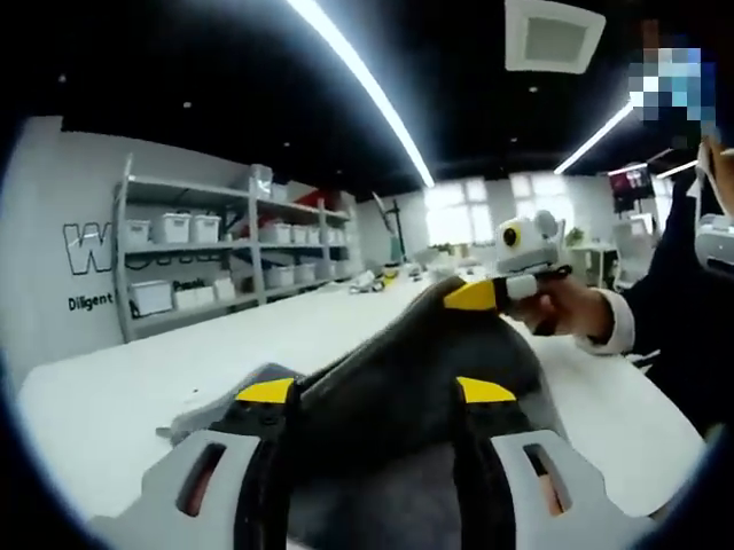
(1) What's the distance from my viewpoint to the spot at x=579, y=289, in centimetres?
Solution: 20.5 cm
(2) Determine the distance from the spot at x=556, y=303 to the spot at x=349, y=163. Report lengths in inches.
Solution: 176.0 in
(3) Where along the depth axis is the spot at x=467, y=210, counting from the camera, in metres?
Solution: 5.323 m
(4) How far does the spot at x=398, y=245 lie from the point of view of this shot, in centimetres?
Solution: 226.9 cm
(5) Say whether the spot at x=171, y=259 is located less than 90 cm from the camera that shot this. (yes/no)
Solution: No
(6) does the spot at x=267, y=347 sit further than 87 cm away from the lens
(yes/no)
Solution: No
